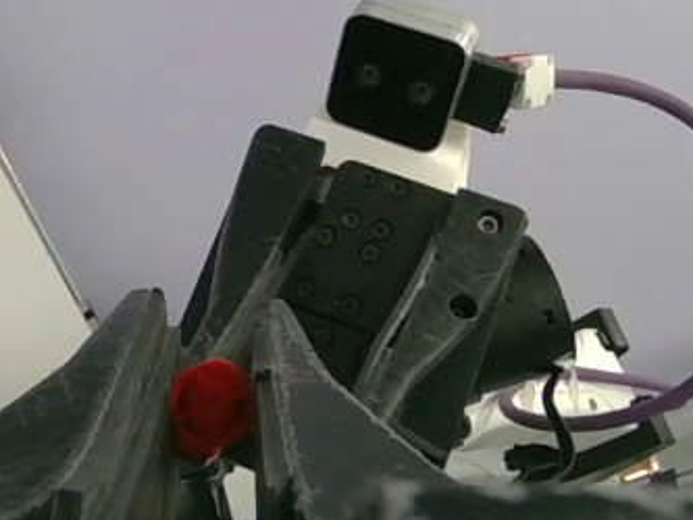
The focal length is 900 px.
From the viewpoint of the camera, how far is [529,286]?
35.1 cm

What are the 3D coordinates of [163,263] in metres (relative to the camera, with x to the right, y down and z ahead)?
(-0.180, 0.003, 0.868)

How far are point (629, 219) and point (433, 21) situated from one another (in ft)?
1.999

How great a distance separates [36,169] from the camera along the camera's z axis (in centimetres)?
85.1

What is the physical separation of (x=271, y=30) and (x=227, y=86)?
65 mm

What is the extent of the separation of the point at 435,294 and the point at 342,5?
23.63 inches

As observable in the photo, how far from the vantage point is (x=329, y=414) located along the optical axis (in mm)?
94

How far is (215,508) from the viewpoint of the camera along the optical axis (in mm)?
563

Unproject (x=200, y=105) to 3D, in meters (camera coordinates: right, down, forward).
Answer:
(-0.138, -0.145, 0.829)

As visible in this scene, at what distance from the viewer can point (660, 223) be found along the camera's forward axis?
33.78 inches

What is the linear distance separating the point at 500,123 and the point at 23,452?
0.795 ft

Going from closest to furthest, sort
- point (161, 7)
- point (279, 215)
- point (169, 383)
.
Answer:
point (169, 383), point (279, 215), point (161, 7)

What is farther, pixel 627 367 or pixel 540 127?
pixel 627 367

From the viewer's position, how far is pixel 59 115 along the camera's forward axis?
0.838 meters

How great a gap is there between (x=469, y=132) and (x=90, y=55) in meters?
0.608

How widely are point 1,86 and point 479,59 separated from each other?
66.6 centimetres

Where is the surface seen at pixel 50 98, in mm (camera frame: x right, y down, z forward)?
(-285, -155, 834)

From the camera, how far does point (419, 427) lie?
0.261m

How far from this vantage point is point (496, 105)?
0.973ft

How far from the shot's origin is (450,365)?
0.263 metres

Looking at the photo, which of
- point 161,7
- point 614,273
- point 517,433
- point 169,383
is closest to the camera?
point 169,383

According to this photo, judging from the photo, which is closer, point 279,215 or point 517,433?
point 279,215

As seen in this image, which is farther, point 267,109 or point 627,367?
point 627,367
